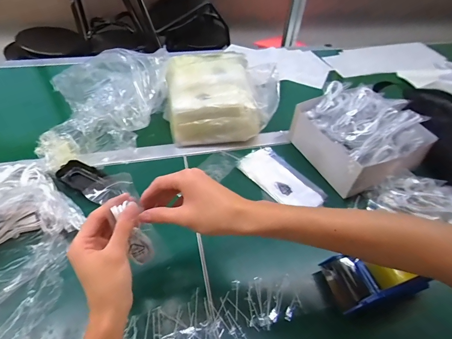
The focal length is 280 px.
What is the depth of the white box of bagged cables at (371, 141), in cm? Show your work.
Edge pixels: (331, 82), (410, 169)
Actual size ≈ 24.2 cm
Size in pixels = √((410 − 331)² + (169 − 82)²) = 118 px
Depth = focal length × actual size ÷ size in pixels = 280 × 24.2 ÷ 118 = 57.4 cm
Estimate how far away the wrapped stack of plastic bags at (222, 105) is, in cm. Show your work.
Edge pixels: (167, 99), (279, 99)
Actual size ≈ 26.1 cm
Size in pixels = 279 − 167 = 112 px
Depth = focal length × actual size ÷ size in pixels = 280 × 26.1 ÷ 112 = 65.2 cm
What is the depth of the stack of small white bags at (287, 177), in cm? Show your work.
Edge pixels: (249, 153), (314, 206)
Actual size ≈ 17.1 cm
Size in pixels = √((314 − 249)² + (206 − 153)²) = 84 px
Depth = focal length × actual size ÷ size in pixels = 280 × 17.1 ÷ 84 = 57.0 cm
